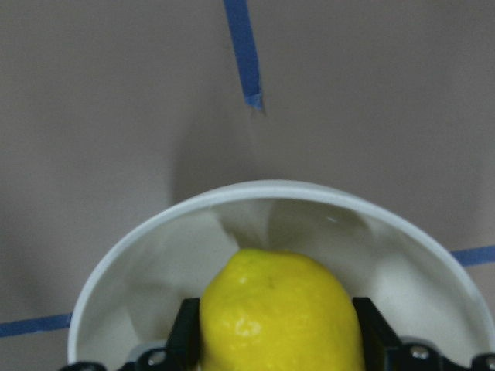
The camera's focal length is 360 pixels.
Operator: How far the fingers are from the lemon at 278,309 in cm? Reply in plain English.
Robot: About 3.1 centimetres from the lemon at 278,309.
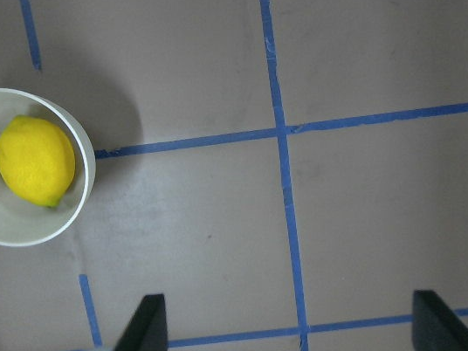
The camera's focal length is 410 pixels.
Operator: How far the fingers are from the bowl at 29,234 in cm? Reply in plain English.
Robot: About 33.8 centimetres from the bowl at 29,234.
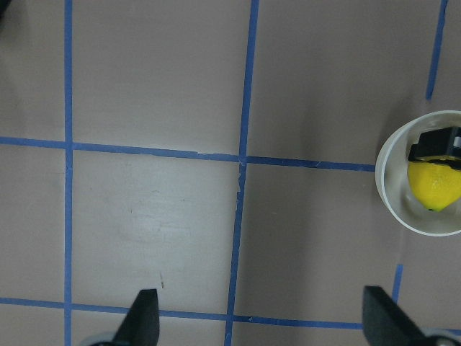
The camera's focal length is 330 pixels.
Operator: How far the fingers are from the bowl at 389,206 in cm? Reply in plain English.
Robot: About 28.9 centimetres from the bowl at 389,206.
